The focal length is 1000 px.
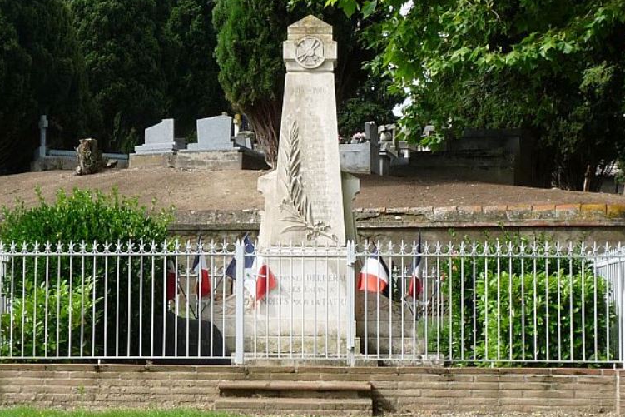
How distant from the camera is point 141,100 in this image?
3639cm

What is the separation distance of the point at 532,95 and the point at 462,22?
4787mm

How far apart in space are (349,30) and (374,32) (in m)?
8.80

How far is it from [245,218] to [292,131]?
7.18 metres

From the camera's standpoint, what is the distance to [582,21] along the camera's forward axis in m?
11.9

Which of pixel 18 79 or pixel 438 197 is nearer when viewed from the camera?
pixel 438 197

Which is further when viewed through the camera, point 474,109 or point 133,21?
point 133,21

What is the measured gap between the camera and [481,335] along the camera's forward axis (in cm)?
997

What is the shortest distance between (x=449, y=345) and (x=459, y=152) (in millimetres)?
14585

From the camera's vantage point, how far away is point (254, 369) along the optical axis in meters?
9.24

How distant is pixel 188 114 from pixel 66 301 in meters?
31.7

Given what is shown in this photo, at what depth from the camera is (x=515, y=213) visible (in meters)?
17.0

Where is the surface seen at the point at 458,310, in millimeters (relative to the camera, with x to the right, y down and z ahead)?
(1464, 1029, 10109)

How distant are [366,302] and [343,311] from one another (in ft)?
0.90

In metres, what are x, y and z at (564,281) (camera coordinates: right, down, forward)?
(2.40, 0.70, 9.57)

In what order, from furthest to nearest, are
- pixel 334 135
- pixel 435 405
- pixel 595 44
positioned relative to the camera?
1. pixel 595 44
2. pixel 334 135
3. pixel 435 405

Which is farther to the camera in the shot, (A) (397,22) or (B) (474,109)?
(B) (474,109)

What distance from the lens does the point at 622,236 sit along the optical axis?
1656 centimetres

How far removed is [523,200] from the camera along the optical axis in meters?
19.2

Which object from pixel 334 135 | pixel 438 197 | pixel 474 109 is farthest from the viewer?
pixel 474 109

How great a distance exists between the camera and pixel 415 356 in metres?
9.78

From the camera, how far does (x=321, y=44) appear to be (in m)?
10.9

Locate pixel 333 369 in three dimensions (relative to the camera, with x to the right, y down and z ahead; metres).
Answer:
(0.19, 1.48, 9.22)
